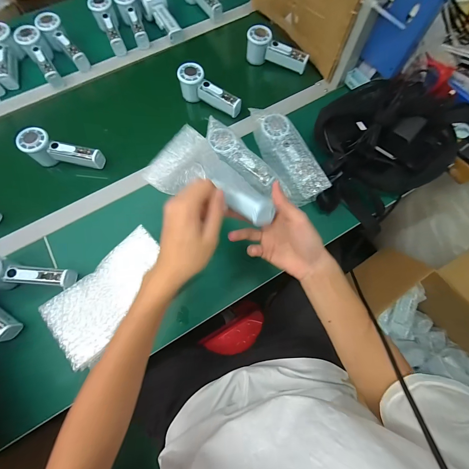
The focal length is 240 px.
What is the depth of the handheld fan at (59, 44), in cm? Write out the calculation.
Endpoints: (40, 13), (86, 72)
Actual size ≈ 18.5 cm
Size in the image = √((86 − 40)² + (72 − 13)²) = 75 px
Depth = focal length × actual size ÷ size in the image = 240 × 18.5 ÷ 75 = 59.2 cm
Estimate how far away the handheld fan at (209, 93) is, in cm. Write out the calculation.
Endpoints: (177, 68), (236, 117)
Actual size ≈ 17.3 cm
Size in the image = √((236 − 177)² + (117 − 68)²) = 77 px
Depth = focal length × actual size ÷ size in the image = 240 × 17.3 ÷ 77 = 53.9 cm
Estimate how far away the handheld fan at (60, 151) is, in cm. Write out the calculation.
Endpoints: (15, 136), (103, 169)
Actual size ≈ 19.5 cm
Size in the image = √((103 − 15)² + (169 − 136)²) = 94 px
Depth = focal length × actual size ÷ size in the image = 240 × 19.5 ÷ 94 = 49.8 cm
